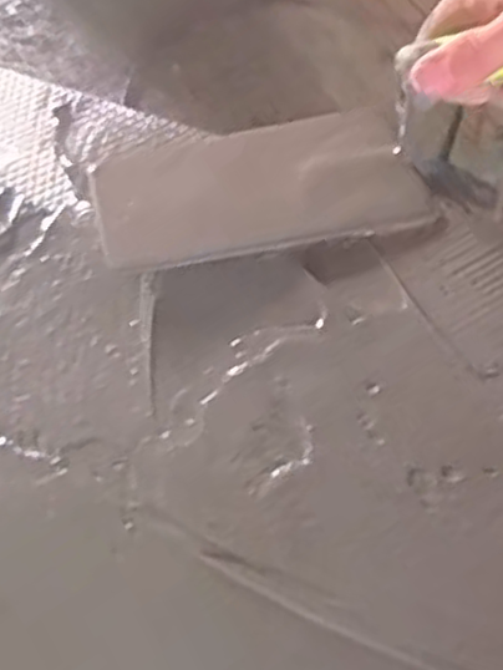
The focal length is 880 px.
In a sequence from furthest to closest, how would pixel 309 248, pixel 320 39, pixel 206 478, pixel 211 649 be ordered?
pixel 320 39
pixel 309 248
pixel 206 478
pixel 211 649

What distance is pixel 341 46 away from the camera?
0.999 meters

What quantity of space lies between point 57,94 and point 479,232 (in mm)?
272

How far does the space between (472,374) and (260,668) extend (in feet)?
0.536

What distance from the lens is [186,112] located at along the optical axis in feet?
3.336

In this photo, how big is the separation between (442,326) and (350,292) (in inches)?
1.98

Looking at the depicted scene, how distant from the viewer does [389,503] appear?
0.399 m

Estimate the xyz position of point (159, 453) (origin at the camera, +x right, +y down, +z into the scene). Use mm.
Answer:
(-43, 55, 423)

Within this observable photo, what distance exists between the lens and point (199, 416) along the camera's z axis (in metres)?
0.430

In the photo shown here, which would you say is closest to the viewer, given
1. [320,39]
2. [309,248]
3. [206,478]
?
[206,478]

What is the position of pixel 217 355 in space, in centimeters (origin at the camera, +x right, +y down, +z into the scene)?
(-1.7, 1.0, 44.6)

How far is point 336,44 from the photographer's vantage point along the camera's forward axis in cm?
100.2

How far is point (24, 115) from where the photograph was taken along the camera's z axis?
1.773ft

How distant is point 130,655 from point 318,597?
82 mm

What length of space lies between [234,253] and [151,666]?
200mm

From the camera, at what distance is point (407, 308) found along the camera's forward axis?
444mm

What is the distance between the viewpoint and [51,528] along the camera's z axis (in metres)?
0.411

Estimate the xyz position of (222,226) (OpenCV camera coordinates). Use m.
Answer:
(-0.015, -0.057, 0.457)

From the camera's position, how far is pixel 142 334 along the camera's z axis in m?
0.456

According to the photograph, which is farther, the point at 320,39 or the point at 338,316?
the point at 320,39

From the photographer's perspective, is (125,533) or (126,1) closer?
(125,533)

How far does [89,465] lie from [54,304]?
0.306 feet
